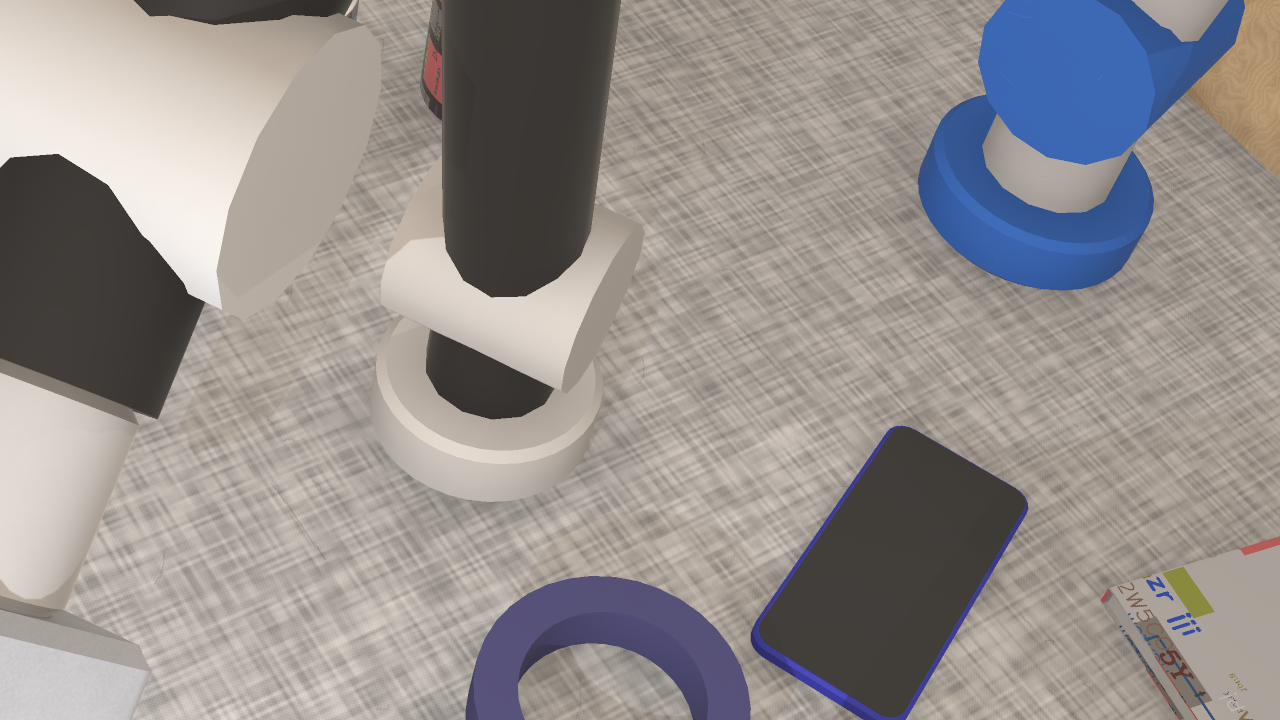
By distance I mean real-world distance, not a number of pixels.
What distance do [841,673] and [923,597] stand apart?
0.059 meters

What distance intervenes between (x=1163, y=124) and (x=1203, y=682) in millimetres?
391

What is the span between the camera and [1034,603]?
2.774ft

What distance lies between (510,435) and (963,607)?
211 millimetres

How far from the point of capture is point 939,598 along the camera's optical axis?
0.826 meters

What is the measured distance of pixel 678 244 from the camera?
3.110ft

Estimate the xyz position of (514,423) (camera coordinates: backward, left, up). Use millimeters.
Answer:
(-807, 53, -27)

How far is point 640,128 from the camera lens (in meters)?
0.999

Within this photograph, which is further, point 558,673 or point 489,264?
point 558,673

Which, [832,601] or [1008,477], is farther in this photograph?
[1008,477]

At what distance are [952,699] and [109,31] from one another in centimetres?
50.6

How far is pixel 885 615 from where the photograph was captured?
814mm

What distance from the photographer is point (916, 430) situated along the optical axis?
88.8 cm

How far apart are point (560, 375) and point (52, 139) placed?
0.349 m

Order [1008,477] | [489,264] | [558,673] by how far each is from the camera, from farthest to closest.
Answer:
1. [1008,477]
2. [558,673]
3. [489,264]

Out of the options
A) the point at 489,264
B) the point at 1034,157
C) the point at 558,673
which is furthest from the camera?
the point at 1034,157

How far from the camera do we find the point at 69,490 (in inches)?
16.84

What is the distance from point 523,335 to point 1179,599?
1.073 feet

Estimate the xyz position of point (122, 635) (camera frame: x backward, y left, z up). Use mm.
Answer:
(-743, 203, -108)

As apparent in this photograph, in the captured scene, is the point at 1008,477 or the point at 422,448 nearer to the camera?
the point at 422,448

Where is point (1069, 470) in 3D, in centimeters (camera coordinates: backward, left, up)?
(-90.2, -20.4, -5.3)

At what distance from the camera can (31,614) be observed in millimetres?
431

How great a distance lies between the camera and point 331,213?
0.482 m
